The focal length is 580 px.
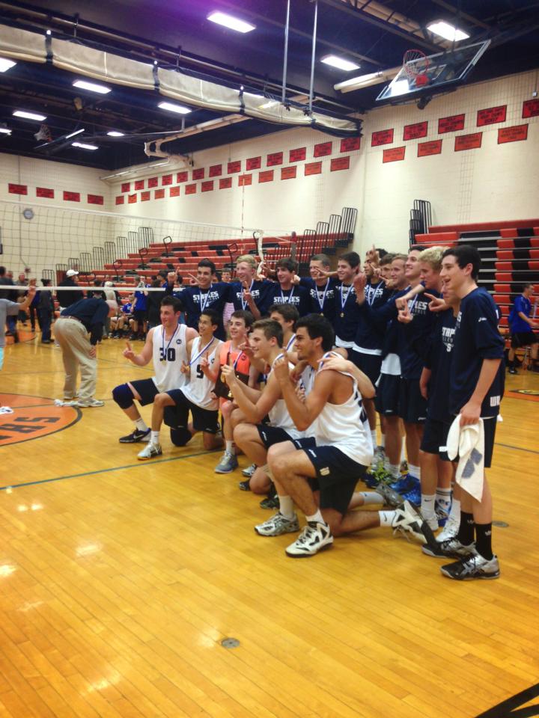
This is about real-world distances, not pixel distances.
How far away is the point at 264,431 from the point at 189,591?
1.47 m

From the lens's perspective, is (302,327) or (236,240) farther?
(236,240)

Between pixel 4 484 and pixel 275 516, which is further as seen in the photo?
pixel 4 484

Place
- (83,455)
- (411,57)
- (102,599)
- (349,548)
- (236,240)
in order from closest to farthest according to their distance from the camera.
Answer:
(102,599), (349,548), (83,455), (411,57), (236,240)

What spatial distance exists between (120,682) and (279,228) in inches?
659

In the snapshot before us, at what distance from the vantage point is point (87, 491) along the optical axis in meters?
4.19

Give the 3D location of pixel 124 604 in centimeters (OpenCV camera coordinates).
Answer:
(-68, 115, 270)

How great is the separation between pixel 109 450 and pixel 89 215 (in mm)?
21943

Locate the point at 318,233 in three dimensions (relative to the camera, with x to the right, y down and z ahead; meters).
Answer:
(1.40, -3.57, 16.44)

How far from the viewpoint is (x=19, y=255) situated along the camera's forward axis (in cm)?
2036

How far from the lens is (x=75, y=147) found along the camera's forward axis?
2267 centimetres

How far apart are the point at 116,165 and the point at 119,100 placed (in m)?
9.91

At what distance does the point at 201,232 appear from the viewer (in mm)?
22109

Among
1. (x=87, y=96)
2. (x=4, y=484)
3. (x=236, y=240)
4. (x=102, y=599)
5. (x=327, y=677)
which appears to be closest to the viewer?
(x=327, y=677)

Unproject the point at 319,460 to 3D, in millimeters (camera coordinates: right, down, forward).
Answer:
(284, 578, 3291)

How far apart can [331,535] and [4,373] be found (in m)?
7.53

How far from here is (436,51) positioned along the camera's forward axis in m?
11.9

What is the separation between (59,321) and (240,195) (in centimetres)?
1337

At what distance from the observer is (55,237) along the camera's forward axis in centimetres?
2312

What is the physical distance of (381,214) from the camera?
50.0 ft

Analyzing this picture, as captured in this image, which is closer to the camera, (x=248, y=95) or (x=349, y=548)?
(x=349, y=548)

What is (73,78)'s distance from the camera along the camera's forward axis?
1386 centimetres

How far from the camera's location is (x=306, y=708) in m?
2.02
